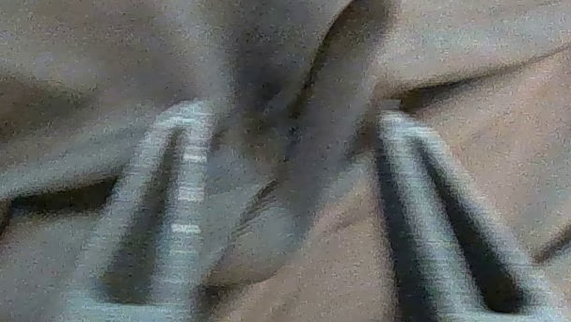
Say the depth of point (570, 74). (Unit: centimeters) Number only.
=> 20.9
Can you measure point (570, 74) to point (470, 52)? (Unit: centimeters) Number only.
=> 5.5
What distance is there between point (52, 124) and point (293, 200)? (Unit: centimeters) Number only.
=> 5.1
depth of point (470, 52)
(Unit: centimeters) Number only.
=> 17.4
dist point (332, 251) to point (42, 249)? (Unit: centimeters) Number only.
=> 7.4
